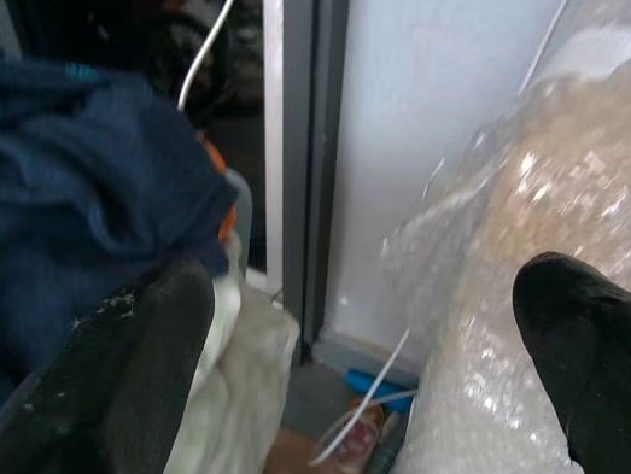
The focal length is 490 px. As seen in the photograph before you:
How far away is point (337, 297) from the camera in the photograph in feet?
3.253

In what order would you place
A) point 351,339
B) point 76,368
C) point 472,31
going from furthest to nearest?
point 351,339, point 472,31, point 76,368

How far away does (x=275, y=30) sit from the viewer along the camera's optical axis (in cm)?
73.1

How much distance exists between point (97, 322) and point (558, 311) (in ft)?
0.246

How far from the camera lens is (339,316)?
1018 millimetres

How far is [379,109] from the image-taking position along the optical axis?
0.788 meters

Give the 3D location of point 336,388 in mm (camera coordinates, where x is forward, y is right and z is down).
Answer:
(1076, 46, 337)

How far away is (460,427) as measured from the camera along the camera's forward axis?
201 millimetres

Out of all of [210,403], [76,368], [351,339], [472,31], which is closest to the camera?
[76,368]

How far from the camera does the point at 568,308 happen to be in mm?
81

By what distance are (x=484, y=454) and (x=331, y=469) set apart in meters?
0.827

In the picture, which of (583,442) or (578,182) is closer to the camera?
(583,442)

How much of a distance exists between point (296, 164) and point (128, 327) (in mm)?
781

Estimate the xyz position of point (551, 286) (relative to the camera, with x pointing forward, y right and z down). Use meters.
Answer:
(0.089, 0.044, 0.009)

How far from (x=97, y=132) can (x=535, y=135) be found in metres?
0.199

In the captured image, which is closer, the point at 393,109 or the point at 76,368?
the point at 76,368

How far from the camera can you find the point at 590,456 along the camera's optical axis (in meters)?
0.074

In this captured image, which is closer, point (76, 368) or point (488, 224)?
point (76, 368)

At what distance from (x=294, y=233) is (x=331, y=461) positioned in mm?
456

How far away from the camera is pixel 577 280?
85mm

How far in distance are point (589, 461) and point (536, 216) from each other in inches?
3.61

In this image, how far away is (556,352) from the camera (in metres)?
0.084

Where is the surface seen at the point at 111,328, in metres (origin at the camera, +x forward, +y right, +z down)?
(0.070, -0.029, 0.013)
